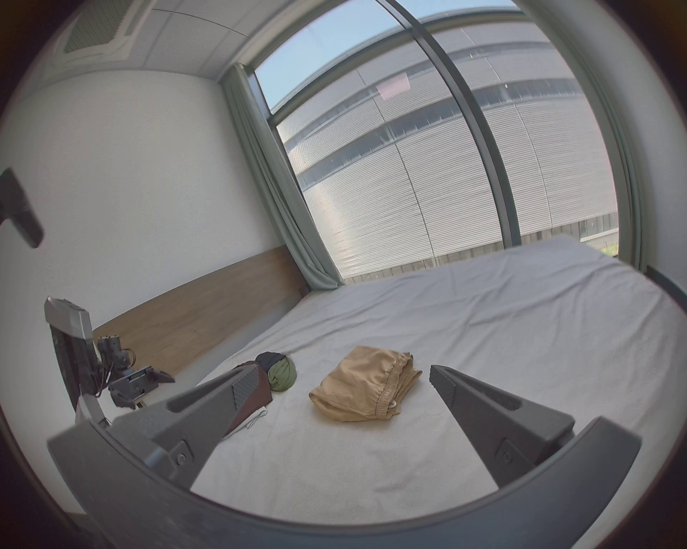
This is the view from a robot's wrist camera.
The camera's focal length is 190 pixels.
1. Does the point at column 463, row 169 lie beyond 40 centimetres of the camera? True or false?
True.
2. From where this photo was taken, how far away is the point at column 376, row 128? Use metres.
Approx. 1.09 metres.
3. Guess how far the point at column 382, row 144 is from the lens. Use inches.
Approx. 44 inches.
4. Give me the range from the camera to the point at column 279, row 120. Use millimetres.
Approx. 1330 millimetres.
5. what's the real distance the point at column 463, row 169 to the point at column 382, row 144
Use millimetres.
Approx. 573 millimetres.
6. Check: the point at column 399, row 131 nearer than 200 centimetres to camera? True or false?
True.
